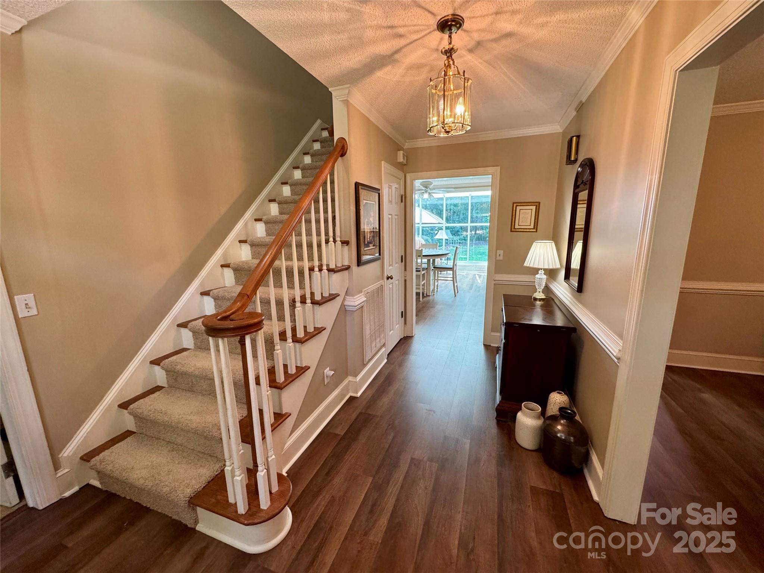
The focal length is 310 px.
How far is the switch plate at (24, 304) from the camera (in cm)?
161.8
